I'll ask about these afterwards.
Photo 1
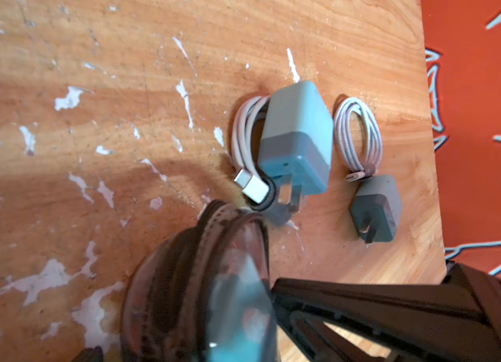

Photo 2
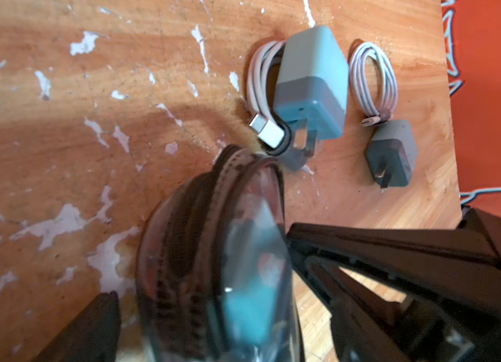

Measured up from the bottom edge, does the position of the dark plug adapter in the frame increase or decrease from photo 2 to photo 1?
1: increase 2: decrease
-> 2
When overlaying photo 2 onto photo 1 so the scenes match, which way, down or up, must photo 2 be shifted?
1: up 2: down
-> 2
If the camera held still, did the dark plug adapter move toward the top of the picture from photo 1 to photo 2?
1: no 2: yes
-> 2
